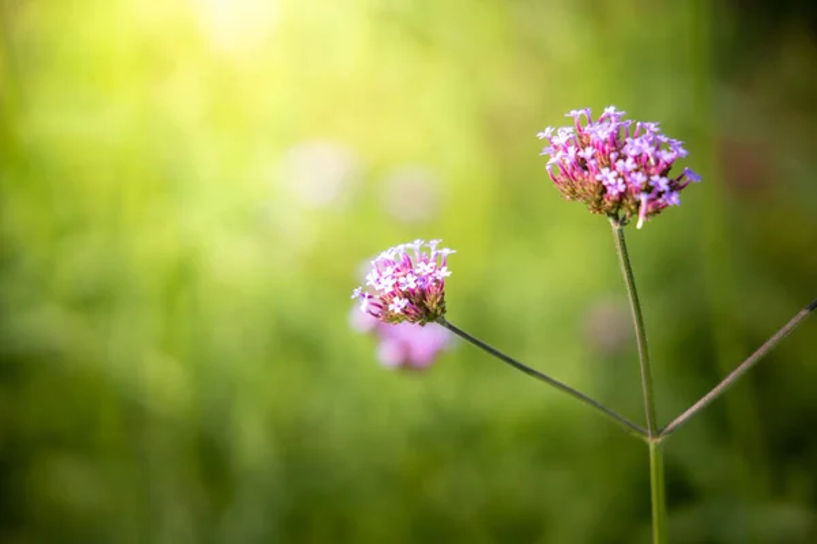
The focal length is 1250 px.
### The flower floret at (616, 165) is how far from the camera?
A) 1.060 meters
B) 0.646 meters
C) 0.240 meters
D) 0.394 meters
C)

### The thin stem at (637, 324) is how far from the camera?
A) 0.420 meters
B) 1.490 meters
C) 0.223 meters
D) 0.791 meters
C)

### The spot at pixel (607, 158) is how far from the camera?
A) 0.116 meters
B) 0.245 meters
B)

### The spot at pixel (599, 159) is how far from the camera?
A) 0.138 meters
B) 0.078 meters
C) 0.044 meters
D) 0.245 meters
D)

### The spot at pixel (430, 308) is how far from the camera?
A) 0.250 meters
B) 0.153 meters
A)

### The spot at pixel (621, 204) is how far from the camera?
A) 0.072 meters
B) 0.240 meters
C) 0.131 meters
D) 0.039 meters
B)

